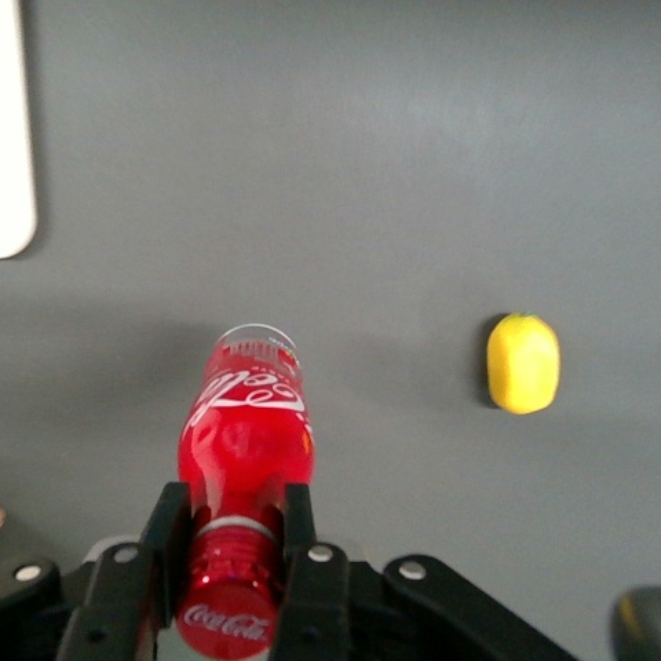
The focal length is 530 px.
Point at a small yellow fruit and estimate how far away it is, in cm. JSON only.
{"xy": [523, 344], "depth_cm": 41.4}
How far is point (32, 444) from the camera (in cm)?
47.7
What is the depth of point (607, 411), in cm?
47.4
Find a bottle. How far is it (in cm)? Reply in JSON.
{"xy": [245, 439], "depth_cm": 16.1}
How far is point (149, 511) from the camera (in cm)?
49.6
